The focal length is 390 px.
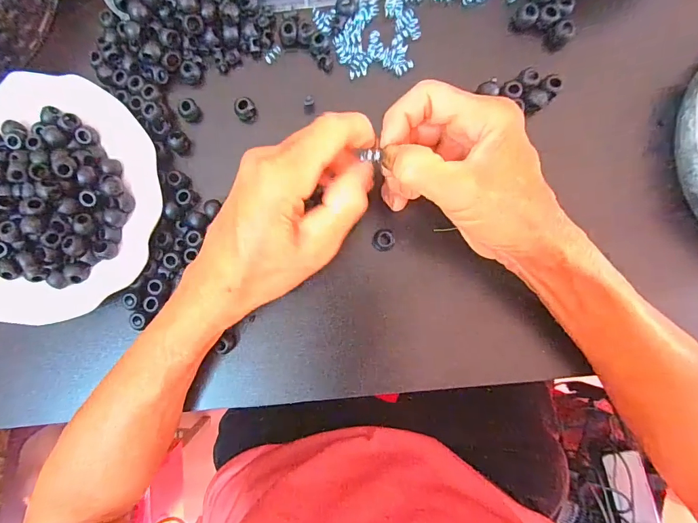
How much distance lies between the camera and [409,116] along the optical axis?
230mm

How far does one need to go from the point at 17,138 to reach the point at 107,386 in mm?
193

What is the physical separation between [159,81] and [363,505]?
0.365m

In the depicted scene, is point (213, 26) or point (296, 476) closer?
point (213, 26)

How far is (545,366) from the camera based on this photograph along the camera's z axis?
0.332 metres

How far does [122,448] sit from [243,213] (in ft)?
0.593

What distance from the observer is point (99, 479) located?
0.242 metres

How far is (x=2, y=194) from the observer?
25.8 cm

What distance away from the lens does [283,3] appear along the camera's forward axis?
30.1 centimetres

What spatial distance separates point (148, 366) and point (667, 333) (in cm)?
30.8

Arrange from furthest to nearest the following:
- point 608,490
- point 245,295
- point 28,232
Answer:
1. point 608,490
2. point 28,232
3. point 245,295

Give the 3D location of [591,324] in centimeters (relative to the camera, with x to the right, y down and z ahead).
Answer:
(14.4, 3.8, 25.3)

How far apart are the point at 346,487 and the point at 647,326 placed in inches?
9.44

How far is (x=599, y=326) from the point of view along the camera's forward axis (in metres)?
0.251

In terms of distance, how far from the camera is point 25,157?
25.8 cm

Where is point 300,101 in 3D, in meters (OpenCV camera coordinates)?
(-0.053, -0.165, 0.401)

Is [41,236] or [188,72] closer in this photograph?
[41,236]

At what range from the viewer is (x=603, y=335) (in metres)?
0.254

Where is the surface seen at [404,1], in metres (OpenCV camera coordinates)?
(0.040, -0.196, 0.300)

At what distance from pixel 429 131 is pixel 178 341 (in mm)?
200

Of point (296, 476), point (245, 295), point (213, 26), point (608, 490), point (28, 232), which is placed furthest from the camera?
point (608, 490)

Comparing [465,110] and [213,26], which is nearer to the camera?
[465,110]

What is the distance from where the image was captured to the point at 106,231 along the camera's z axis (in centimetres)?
26.8
